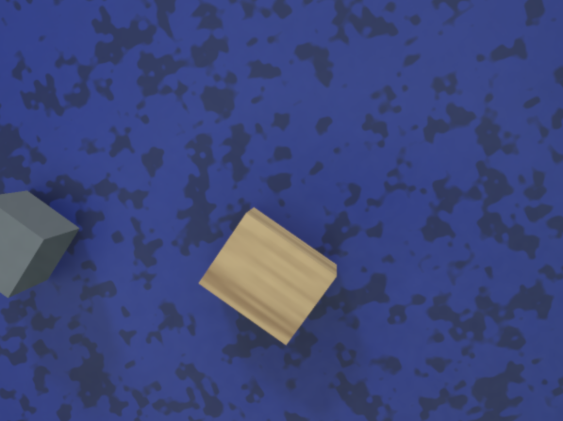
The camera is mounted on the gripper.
[request] How far off is the cube at pixel x=14, y=241 from whoever took this picture? Answer in centimeters. Digits only.
[reply] 15.7
[request] What is the depth value of the block at pixel x=269, y=275? Answer in centimeters. Digits only.
[reply] 15.8
[request] Where along the depth axis is pixel x=102, y=206, counting from the camera? Answer in centimeters. Digits only.
[reply] 17.7
[request] Depth reading at pixel x=441, y=261? Answer in centimeters. Digits only.
[reply] 16.8
[request] I want to know how far pixel x=237, y=46 is from the camera. Answer in centimeters. Digits only.
[reply] 16.6
[request] What's the range from the camera to pixel x=83, y=99? Answer in centimeters. Digits only.
[reply] 17.3
[request] what is distance of pixel x=266, y=195 to the camera
Answer in centimeters. Digits only.
[reply] 17.1
